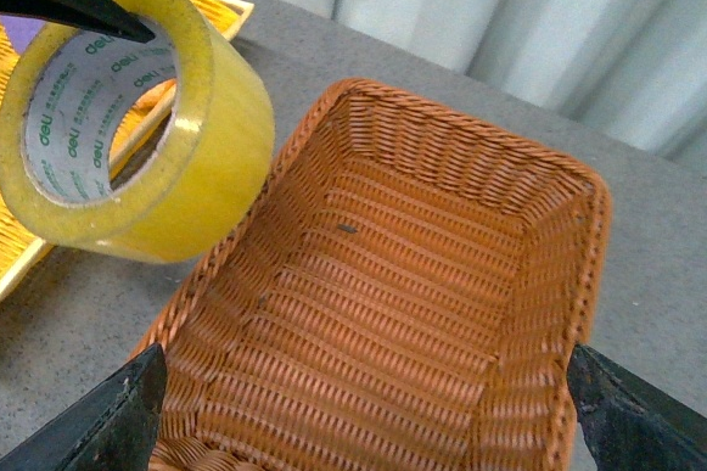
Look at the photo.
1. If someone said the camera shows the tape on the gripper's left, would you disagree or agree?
agree
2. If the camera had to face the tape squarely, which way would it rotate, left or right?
left
